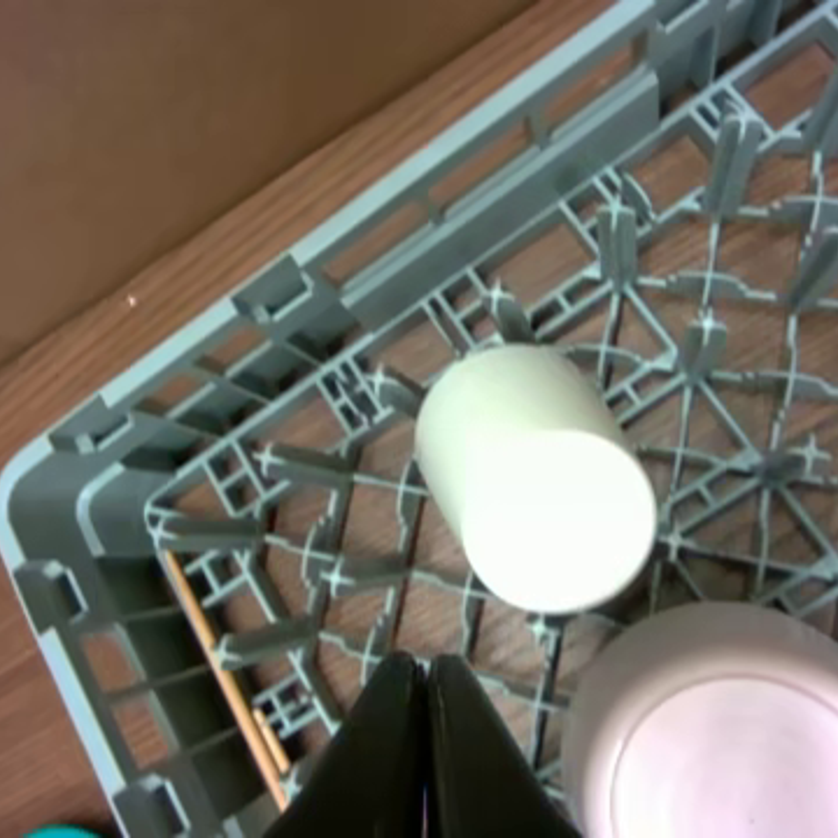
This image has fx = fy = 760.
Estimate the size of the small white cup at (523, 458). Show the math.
Actual size: about 8.7 cm
Opposite edges: (468, 359), (603, 601)
Size in pixels = sqrt((603 - 468)^2 + (601 - 359)^2) = 277 px
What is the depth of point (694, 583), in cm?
31.1
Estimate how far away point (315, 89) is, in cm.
36.7
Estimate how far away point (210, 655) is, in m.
0.350
